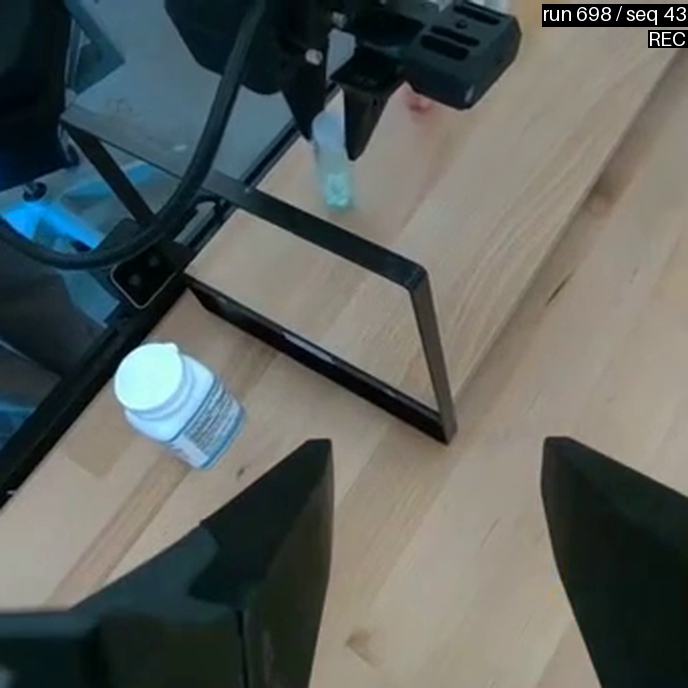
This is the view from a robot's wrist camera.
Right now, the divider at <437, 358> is 18.4 centimetres from the gripper tips.
